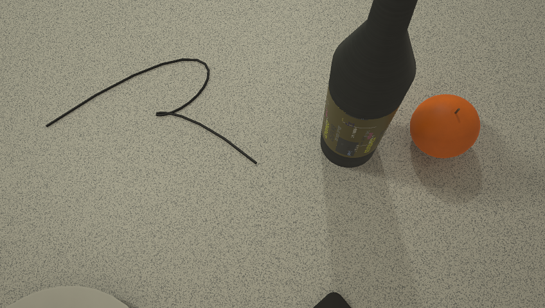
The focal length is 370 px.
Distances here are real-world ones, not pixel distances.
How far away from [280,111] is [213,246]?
8.25 inches

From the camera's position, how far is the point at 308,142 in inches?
20.32

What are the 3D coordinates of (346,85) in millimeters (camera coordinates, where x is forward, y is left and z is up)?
(328, -65, 61)

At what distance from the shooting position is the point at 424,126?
450 millimetres

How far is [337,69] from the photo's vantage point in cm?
33.1

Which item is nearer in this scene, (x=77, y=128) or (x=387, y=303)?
(x=387, y=303)

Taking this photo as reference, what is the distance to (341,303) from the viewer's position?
1.425 feet

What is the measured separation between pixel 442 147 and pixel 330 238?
0.577 feet

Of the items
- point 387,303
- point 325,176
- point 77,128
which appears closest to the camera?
point 387,303

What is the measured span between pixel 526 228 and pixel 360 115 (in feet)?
0.93

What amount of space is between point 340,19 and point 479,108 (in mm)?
244

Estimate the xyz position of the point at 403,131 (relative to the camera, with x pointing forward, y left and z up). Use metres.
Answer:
(0.513, -0.181, 0.032)

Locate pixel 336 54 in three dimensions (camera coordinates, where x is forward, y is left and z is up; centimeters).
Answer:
(33.7, -5.8, 9.0)

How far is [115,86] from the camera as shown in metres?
0.57

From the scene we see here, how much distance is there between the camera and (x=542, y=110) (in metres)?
0.51

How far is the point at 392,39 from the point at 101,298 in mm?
425

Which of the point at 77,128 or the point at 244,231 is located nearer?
the point at 244,231

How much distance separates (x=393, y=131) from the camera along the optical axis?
51.4cm

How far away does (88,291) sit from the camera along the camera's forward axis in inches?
17.51

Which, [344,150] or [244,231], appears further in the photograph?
[244,231]

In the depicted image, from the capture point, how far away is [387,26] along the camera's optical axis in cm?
26.9

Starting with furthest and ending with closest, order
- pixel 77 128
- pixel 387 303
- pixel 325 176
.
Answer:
pixel 77 128 > pixel 325 176 > pixel 387 303

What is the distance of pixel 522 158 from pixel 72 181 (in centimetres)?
61.2
